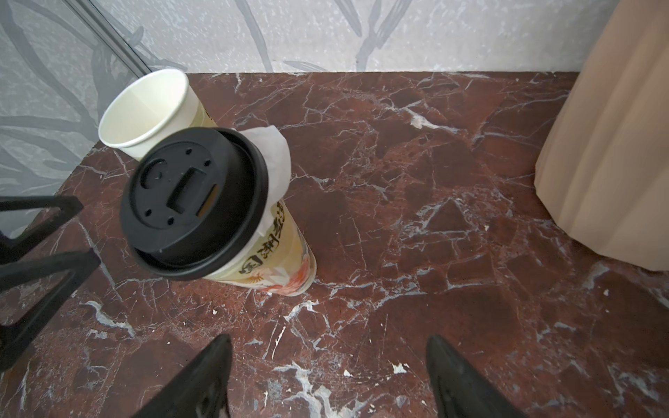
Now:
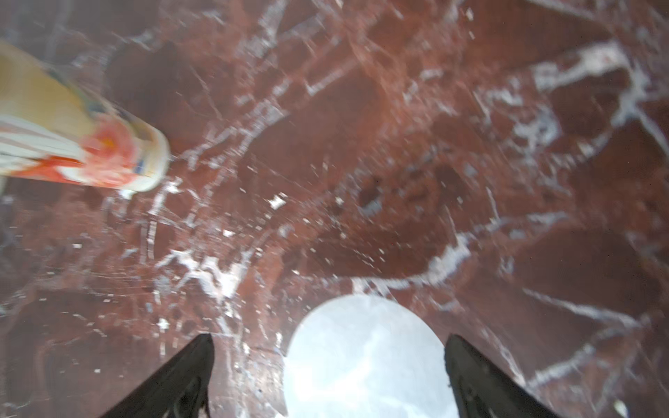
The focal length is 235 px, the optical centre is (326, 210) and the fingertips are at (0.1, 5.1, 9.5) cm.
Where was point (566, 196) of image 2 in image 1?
out of view
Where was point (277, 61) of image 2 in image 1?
[425, 247]
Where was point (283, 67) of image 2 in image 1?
[428, 255]
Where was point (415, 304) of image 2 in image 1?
out of view
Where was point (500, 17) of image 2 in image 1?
[636, 309]
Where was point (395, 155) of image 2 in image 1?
[522, 384]
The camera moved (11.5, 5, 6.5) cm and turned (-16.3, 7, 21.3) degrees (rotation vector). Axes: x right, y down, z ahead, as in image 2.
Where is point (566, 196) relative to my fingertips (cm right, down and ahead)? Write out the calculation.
Match in image 1: out of view, so can't triangulate
Depth by eye ≈ 15.0 cm
Right of the camera = (x - centre x) · depth / focal length = (566 - 326) · 15.0 / 235 = 15.3 cm
Down from the camera = (y - centre y) · depth / focal length = (196 - 210) · 15.0 / 235 = -0.9 cm
From the fingertips = (right, down, depth) - fingertips = (15.3, -0.9, 15.0) - (0.1, 5.1, 9.5) = (15.2, -6.0, 5.5) cm
Between the fingers? no
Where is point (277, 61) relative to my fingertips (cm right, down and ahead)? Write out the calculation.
Match in image 1: (425, 247)
Lens distortion: small
Without the rotation = (425, 247) rotated by (16.3, -7, -21.3) degrees = (389, 149)
Parallax in x = 389 - 277 = 112 px
Pixels from centre = 389 - 326 = 63 px
Depth = (focal length · move right - pixels from centre · move ahead) / parallax = (235 · 11.5 - 63 · 6.5) / 112 = (2702.5 - 409.5) / 112 = 2293 / 112 = 20.5 cm
Right of the camera ≈ -4.2 cm
Down from the camera ≈ -12.2 cm
From the fingertips = (right, down, depth) - fingertips = (-4.2, -12.2, 20.5) - (0.1, 5.1, 9.5) = (-4.3, -17.3, 11.0) cm
Between the fingers? no
